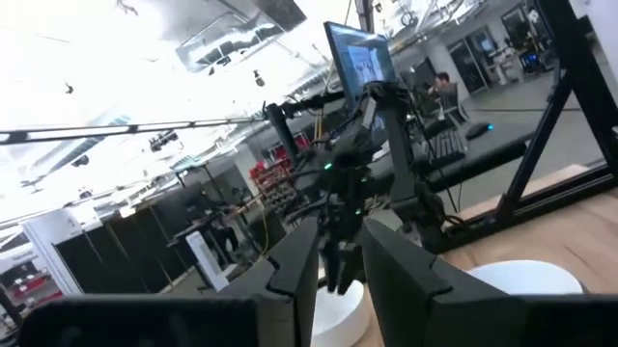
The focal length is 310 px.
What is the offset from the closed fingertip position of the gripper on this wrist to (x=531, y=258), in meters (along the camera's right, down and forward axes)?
(0.343, 0.113, 0.387)

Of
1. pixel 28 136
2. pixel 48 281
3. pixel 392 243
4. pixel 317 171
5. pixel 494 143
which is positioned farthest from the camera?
pixel 48 281

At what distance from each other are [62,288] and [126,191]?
4.804 feet

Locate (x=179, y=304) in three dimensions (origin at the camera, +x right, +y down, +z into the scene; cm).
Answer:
(-1.5, 1.4, 3.5)

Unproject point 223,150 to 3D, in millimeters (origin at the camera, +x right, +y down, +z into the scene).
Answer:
(-1335, -390, 4736)

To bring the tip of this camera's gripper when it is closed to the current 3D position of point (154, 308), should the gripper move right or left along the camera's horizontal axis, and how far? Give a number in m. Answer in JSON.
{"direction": "left", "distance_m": 0.028}

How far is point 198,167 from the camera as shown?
4.633 meters

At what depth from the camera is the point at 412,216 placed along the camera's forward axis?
65.5 centimetres

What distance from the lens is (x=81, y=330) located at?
3.6 centimetres

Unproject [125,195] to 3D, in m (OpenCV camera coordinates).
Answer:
(-2.663, 0.266, 4.429)

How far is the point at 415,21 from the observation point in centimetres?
377.4

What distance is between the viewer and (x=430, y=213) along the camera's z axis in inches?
25.88

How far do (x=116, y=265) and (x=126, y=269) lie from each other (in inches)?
5.86

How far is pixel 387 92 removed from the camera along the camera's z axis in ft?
2.331

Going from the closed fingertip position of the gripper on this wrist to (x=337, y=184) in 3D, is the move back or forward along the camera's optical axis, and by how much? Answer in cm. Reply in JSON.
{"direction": "forward", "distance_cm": 40.0}

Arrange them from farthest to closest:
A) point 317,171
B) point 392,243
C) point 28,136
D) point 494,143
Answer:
point 28,136 → point 494,143 → point 317,171 → point 392,243

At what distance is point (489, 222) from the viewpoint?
63.1 cm

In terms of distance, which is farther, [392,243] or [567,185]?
[567,185]

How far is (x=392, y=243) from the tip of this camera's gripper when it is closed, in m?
0.029

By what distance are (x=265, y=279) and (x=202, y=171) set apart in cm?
485.9

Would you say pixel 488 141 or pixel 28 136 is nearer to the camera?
pixel 488 141

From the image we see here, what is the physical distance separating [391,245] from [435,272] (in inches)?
0.63

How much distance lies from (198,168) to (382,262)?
4862 millimetres

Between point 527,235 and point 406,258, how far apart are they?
0.618 m

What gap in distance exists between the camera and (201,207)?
4618 mm

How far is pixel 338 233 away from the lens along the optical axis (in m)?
0.498

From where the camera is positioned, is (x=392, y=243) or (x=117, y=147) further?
(x=117, y=147)
